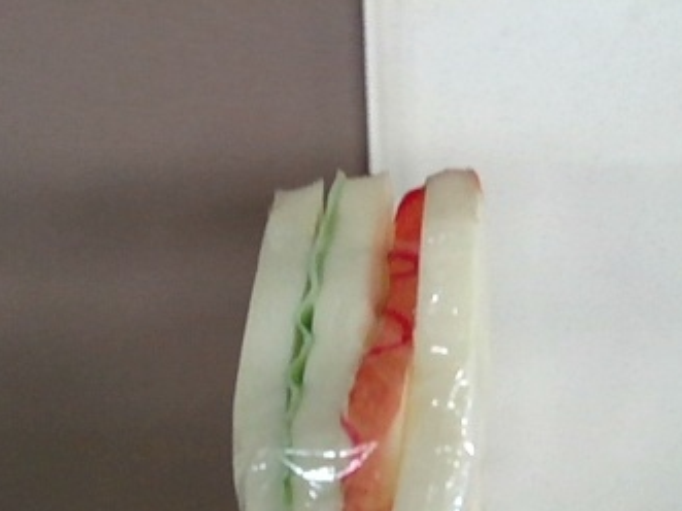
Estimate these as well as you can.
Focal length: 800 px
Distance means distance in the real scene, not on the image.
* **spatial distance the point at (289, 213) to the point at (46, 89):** 6.6 in
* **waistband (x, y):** not in view
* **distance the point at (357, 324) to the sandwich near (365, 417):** 0.8 in
